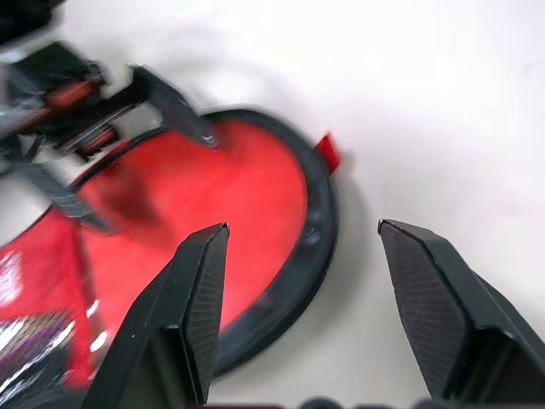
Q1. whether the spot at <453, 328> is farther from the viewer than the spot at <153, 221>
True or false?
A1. False.

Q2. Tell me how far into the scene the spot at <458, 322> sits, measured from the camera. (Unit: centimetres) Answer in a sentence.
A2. From the lens, the spot at <458, 322> is about 6.3 centimetres away.

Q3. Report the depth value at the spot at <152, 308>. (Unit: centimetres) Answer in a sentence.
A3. The depth at the spot at <152, 308> is 6.4 centimetres.

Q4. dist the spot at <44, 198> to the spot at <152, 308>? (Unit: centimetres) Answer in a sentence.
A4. The spot at <152, 308> lies at a distance from the spot at <44, 198> of about 13.6 centimetres.

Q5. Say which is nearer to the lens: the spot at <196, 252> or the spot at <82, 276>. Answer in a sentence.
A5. Weighing the spot at <196, 252> against the spot at <82, 276> for camera distance, the nearer is the spot at <196, 252>.

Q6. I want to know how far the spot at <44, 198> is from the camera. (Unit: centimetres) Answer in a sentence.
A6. The depth of the spot at <44, 198> is 16.5 centimetres.

